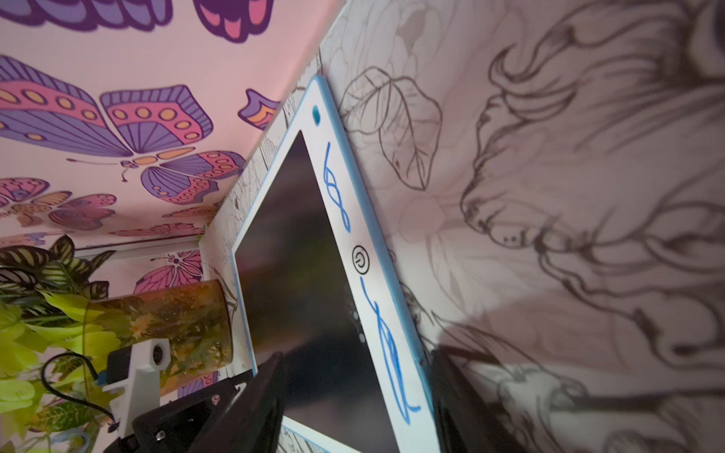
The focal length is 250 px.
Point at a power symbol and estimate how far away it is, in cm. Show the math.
Location: (360, 259)
Opposite edges: (356, 246), (365, 273)
Apparent size = √((365 - 356)² + (273 - 246)²) = 28 px
Physical size ≈ 1.3 cm
Depth = focal length × physical size / apparent size = 250 × 1.3 / 28 = 11.6 cm
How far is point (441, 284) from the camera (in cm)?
9.2
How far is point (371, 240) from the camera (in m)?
0.113
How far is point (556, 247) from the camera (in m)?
0.064
